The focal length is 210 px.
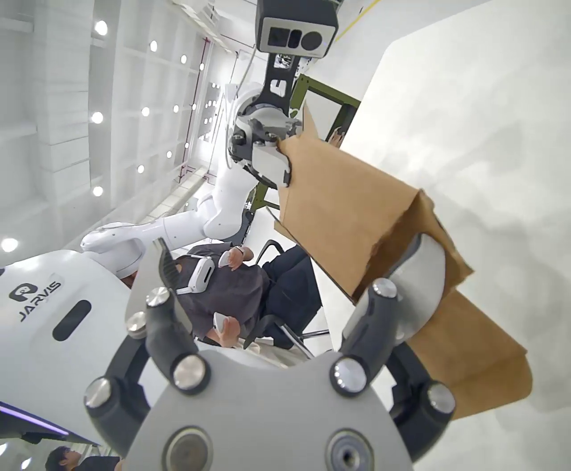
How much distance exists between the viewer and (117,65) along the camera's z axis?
390.6cm

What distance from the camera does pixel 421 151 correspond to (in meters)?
0.322

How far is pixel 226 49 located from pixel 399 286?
8.123 meters

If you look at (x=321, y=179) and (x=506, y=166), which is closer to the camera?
(x=321, y=179)

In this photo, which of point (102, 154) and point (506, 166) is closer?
point (506, 166)

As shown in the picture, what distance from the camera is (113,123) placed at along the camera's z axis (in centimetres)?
428.5

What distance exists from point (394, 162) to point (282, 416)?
0.426 m

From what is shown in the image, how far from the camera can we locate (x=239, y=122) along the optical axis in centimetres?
20.4

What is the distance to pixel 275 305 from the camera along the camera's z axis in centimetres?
91.7

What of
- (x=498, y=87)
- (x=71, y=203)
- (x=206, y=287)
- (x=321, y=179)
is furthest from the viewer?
(x=71, y=203)

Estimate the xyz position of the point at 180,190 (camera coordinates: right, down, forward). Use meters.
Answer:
(-3.061, -1.125, 6.453)

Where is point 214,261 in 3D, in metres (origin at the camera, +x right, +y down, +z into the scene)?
(-0.297, 0.155, 0.953)

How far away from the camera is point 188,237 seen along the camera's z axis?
537 mm

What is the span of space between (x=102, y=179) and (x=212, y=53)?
4888 mm

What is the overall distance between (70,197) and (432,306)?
559.9 centimetres

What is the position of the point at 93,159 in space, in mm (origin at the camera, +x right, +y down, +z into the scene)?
(-3804, -1387, 4120)

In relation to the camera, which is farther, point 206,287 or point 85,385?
point 206,287

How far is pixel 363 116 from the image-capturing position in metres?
0.553

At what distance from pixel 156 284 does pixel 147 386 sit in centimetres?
37.2

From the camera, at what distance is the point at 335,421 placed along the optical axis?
50 mm

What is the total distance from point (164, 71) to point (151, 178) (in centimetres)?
276.9

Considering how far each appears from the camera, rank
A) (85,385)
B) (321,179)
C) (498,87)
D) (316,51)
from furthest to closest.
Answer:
(85,385), (498,87), (316,51), (321,179)

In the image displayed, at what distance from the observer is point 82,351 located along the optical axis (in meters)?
0.292
